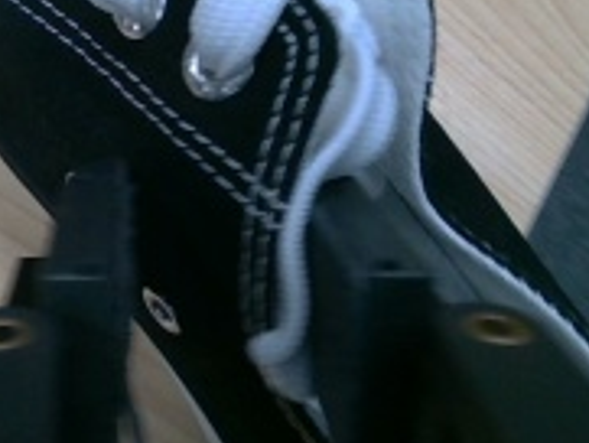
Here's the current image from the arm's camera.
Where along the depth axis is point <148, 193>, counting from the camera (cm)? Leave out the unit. 9.4
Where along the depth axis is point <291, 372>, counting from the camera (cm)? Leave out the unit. 9.0
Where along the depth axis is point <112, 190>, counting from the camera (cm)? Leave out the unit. 8.8
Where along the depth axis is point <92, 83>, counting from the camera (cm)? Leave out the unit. 9.1
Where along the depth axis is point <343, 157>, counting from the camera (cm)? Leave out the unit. 8.9
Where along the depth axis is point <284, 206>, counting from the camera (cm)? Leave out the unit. 8.7
